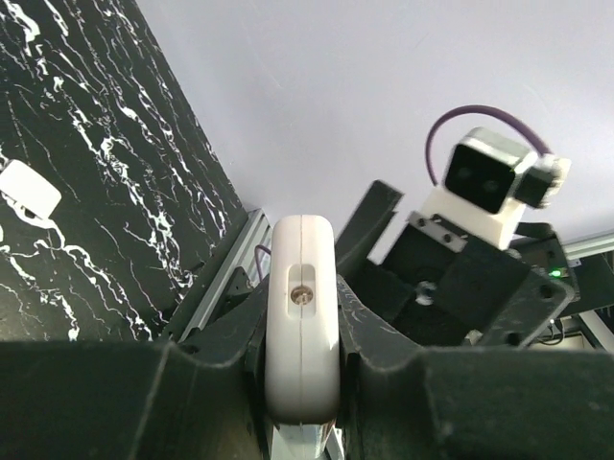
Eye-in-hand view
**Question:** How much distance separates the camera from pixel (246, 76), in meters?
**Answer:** 0.696

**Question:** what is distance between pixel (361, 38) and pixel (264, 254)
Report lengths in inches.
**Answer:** 17.5

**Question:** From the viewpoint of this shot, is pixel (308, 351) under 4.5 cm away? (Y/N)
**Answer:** N

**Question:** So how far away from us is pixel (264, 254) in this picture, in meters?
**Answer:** 0.781

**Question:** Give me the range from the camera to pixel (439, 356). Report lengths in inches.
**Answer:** 1.3

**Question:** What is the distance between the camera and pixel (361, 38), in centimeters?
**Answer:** 64.7

